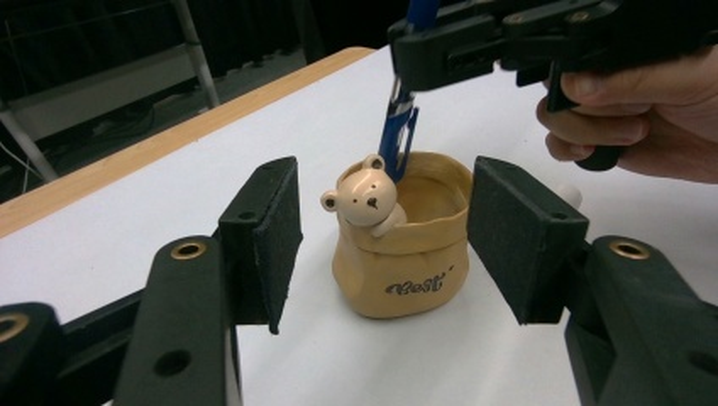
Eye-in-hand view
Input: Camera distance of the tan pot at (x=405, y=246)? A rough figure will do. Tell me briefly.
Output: Relative to the camera, the tan pot at (x=405, y=246) sits at a depth of 7in.
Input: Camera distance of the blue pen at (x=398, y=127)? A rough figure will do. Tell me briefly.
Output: Relative to the camera, the blue pen at (x=398, y=127) sits at a depth of 7in.
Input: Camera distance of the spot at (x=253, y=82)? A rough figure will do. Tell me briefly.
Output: Relative to the camera, the spot at (x=253, y=82) sits at a depth of 88in.
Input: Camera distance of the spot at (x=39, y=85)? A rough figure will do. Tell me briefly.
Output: Relative to the camera, the spot at (x=39, y=85) sits at a depth of 62in.
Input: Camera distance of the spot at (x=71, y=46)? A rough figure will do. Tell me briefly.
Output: Relative to the camera, the spot at (x=71, y=46) sits at a depth of 63in.
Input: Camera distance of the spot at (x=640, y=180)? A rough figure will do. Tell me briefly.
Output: Relative to the camera, the spot at (x=640, y=180) sits at a depth of 12in.
